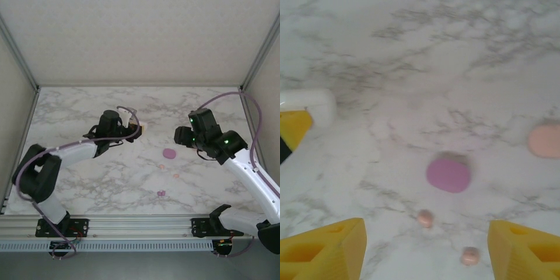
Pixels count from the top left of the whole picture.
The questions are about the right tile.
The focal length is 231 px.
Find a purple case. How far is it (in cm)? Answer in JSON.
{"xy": [448, 174], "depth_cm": 30.7}
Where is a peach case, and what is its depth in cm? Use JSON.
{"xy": [555, 140], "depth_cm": 27.9}
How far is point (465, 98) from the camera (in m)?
0.350
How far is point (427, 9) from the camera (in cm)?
40.5
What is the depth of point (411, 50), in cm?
39.6
